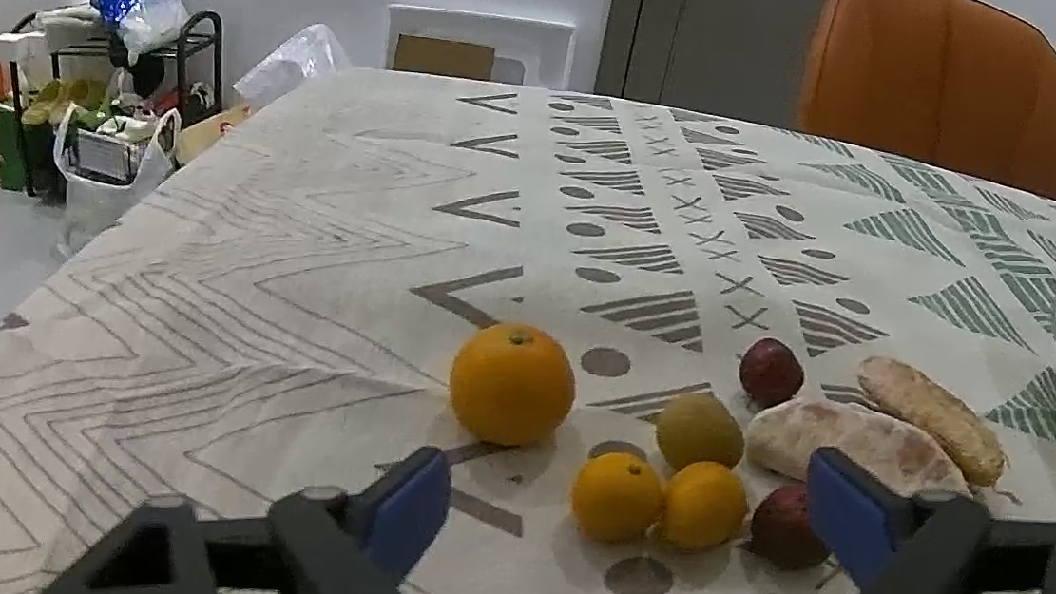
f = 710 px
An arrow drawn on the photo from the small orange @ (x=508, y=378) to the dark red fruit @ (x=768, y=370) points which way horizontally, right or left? right
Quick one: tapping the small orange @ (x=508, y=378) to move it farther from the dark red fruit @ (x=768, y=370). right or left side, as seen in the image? right
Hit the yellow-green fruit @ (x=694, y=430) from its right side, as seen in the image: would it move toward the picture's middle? yes
